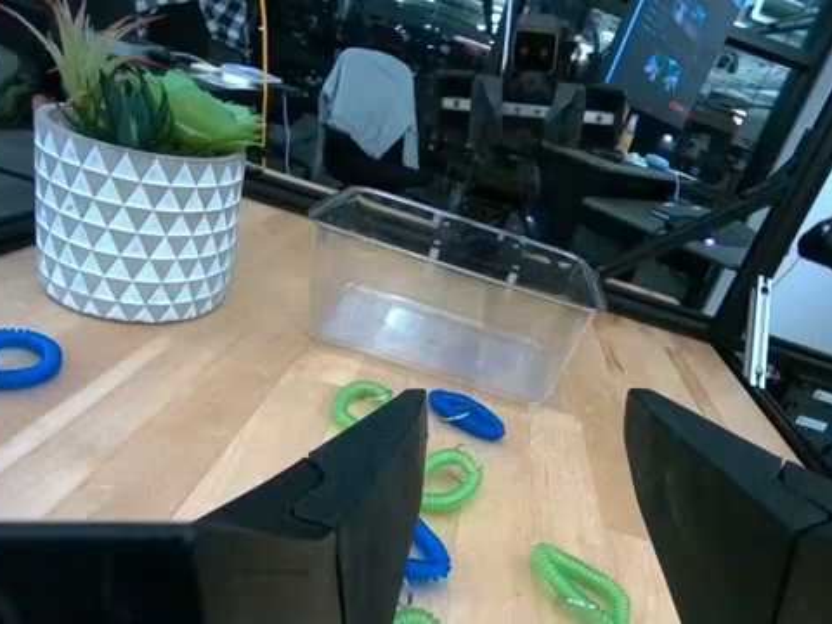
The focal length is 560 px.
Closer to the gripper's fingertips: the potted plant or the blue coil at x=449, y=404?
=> the blue coil
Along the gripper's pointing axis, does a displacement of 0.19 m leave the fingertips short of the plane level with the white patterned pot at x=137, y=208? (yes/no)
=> yes
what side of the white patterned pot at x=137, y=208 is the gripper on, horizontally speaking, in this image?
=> right
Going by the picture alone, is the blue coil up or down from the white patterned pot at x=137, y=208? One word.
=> down
